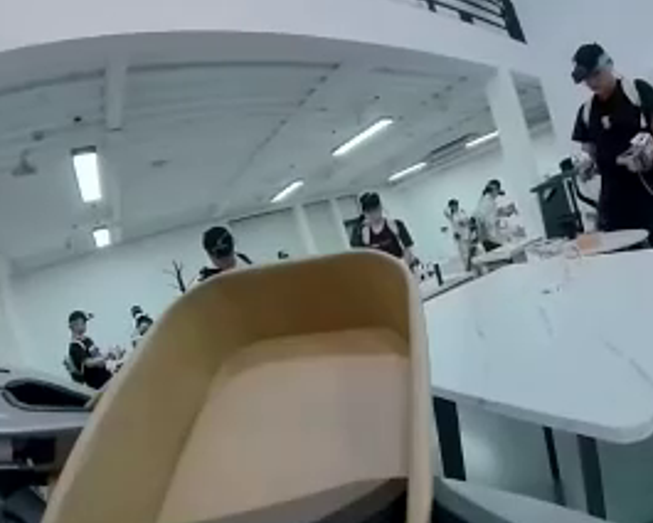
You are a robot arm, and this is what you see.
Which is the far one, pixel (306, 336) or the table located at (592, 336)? the table located at (592, 336)
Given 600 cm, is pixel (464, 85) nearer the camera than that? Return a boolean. true
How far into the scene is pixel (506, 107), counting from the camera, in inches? ~135.2 in
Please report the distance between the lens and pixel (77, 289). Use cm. ~514.4 cm
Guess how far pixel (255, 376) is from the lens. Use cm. ~21.3 cm
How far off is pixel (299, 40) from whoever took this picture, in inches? ~93.0 in
